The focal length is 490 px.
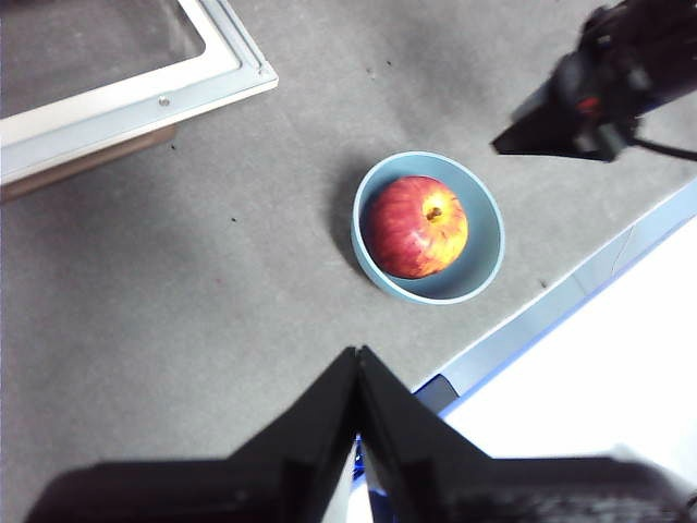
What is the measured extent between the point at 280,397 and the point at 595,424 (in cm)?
26.3

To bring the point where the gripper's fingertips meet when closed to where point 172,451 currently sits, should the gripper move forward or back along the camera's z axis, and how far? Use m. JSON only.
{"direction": "forward", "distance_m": 0.183}

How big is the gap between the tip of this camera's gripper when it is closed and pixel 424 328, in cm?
26.8

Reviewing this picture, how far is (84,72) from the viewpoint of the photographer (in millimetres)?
374

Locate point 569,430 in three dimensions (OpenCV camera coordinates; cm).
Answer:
(17.2, 13.7, 40.4)

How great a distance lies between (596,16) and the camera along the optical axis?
0.308m

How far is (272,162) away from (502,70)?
0.268 meters

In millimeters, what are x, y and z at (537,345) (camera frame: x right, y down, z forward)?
(153, 71, 420)

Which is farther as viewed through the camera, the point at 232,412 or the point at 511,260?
the point at 511,260

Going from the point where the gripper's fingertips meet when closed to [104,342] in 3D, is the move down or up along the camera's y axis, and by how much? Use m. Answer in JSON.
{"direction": "down", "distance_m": 0.025}

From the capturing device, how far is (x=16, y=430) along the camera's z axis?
0.966 feet

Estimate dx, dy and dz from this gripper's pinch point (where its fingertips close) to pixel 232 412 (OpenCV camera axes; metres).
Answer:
(-0.083, 0.074, 0.200)

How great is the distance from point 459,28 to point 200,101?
29.4cm

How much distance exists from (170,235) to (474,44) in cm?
35.8

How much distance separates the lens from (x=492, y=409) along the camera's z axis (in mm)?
390

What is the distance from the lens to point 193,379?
332 mm

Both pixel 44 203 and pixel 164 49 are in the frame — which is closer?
pixel 44 203

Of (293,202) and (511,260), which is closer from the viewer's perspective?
(293,202)

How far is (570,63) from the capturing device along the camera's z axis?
306 mm

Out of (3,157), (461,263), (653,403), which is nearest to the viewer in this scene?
(3,157)

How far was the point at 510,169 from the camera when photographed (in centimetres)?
47.2

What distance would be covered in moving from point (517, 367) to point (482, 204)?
0.138 metres

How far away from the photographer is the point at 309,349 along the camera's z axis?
362 mm

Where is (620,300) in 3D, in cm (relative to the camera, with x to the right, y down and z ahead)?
(24.4, 3.5, 46.1)

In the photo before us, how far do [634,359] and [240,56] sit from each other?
1.371 feet

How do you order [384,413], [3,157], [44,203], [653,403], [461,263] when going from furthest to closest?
[653,403]
[461,263]
[44,203]
[3,157]
[384,413]

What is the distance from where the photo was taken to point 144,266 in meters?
0.345
